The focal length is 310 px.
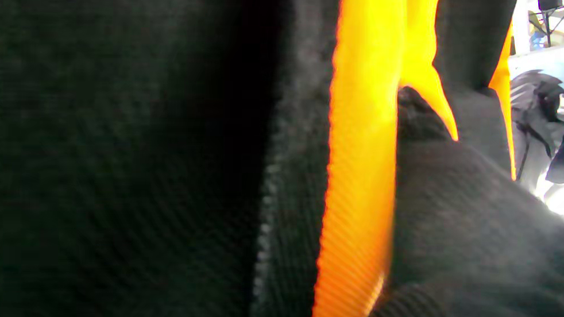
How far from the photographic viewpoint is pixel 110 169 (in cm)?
6.2

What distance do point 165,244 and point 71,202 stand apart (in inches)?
0.80

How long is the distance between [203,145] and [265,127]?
0.014 m

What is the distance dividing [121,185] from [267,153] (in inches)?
1.22

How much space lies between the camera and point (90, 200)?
0.061 meters

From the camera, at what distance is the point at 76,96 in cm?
5.9

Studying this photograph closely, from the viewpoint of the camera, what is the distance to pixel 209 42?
0.065 m

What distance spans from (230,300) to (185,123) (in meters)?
0.041

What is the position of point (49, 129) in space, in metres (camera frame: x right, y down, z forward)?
(-0.045, -0.006, 0.058)

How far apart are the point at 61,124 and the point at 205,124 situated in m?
0.028

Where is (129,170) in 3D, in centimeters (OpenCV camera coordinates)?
(-3.1, 0.2, 6.3)

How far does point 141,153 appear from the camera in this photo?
0.064 metres

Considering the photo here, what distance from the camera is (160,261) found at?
6.8 centimetres

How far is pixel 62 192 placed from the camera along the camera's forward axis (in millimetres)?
60

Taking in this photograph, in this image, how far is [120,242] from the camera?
0.211 ft

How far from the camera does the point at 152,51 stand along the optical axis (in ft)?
0.204

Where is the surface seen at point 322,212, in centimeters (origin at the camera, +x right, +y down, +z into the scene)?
(0.9, 1.2, 7.3)

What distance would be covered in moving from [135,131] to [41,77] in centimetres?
1.9
